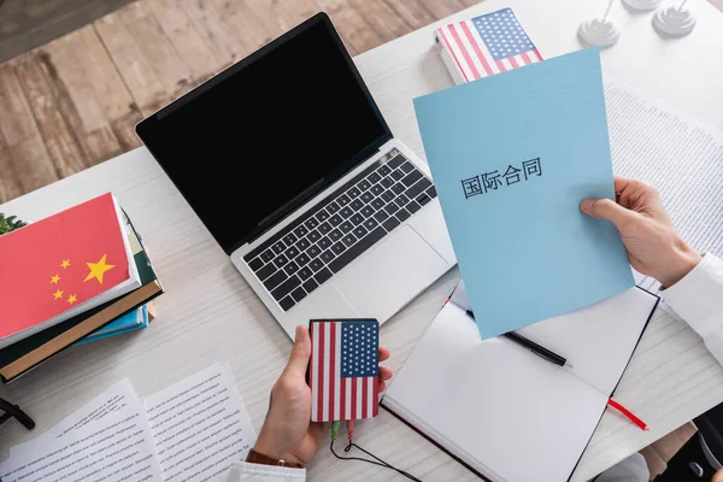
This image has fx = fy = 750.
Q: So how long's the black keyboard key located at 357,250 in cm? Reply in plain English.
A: About 8.7 cm.
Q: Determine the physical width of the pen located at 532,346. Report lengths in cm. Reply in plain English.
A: 1.1 cm
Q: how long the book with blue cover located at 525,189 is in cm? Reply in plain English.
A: I'd guess 28.6 cm.
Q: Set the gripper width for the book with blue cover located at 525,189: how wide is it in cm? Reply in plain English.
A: The book with blue cover located at 525,189: about 19.7 cm.
